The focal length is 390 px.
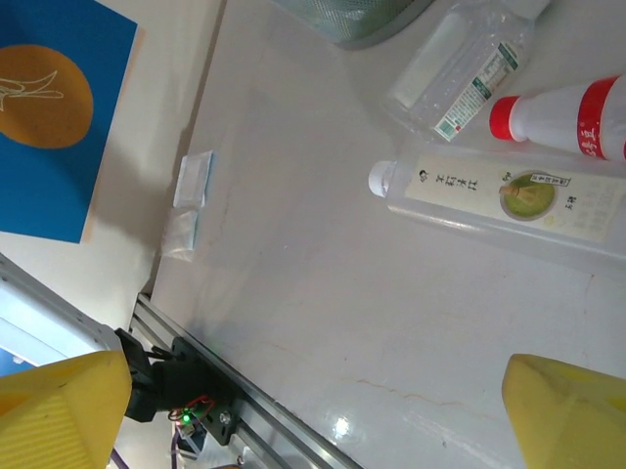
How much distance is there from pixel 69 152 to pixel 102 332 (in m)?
0.39

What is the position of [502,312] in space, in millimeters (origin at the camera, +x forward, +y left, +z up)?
(264, -132, -54)

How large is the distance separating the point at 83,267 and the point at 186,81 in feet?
1.34

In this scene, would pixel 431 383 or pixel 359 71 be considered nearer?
pixel 431 383

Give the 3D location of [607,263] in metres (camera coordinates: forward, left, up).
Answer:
(0.187, -0.146, -0.014)

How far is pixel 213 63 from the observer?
0.73 meters

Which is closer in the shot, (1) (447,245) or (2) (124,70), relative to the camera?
(1) (447,245)

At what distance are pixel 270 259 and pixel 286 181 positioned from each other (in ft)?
0.32

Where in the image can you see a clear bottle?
(460, 69)

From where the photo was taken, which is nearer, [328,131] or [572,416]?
[572,416]

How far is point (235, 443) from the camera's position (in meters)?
0.45

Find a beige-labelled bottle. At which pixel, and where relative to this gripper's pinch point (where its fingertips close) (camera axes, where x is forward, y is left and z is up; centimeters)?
(489,195), offset (13.3, -10.5, 5.7)

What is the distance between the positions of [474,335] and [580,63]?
0.656 ft

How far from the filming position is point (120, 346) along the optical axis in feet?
1.42

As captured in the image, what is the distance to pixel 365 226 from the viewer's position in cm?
37.0

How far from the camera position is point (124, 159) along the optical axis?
71.4cm

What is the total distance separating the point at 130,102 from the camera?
706mm

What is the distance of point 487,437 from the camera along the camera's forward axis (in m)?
0.25

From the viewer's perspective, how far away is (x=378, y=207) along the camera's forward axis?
0.36 m
